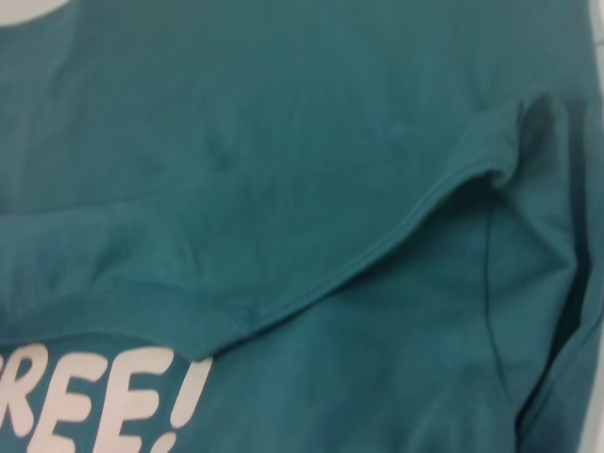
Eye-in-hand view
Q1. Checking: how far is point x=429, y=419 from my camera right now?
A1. 21.8 cm.

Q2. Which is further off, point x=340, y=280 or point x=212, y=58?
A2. Point x=212, y=58.

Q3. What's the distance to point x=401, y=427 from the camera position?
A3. 22.0 cm.

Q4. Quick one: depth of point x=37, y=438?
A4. 29.1 cm.

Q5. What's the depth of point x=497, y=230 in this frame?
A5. 24.8 cm.

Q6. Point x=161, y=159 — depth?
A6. 37.1 cm.

